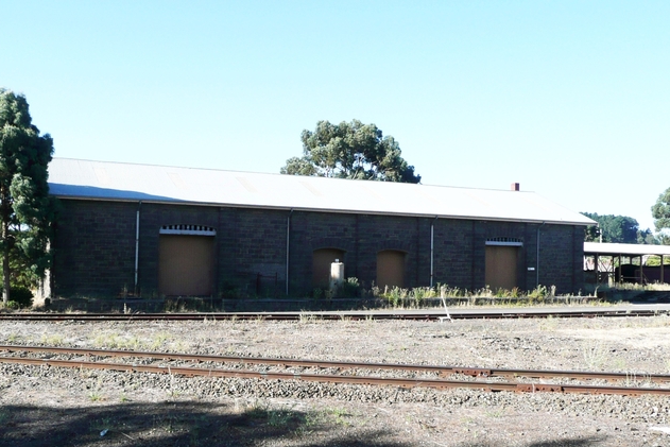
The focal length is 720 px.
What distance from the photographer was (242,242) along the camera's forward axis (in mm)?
24932

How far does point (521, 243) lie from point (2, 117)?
1986cm

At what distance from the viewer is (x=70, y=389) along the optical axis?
29.8 ft

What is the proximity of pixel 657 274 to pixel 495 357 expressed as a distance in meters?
33.1

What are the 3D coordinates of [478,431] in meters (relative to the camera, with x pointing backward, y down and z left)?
(-7.31, 2.09, -1.44)

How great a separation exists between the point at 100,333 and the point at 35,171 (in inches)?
312

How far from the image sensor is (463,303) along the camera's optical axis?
25890 mm

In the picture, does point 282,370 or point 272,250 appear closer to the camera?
point 282,370

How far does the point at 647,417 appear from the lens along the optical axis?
8066 mm

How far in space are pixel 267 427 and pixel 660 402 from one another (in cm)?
475

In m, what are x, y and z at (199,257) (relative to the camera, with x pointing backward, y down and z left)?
(-24.83, 1.17, 4.69)

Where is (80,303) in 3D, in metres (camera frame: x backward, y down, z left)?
(-20.33, 2.26, 7.24)

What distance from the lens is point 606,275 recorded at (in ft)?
141

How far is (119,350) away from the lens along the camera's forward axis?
37.8 feet

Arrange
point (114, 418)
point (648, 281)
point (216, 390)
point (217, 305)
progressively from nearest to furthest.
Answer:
point (114, 418) → point (216, 390) → point (217, 305) → point (648, 281)

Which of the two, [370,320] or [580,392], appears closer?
[580,392]

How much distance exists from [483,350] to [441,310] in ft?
30.3

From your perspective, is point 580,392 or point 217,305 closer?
point 580,392

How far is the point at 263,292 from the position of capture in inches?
985

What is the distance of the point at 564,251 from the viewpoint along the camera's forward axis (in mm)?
30648

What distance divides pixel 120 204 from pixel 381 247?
9.69 m

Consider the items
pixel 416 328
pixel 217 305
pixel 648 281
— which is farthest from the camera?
pixel 648 281

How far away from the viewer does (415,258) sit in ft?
91.1
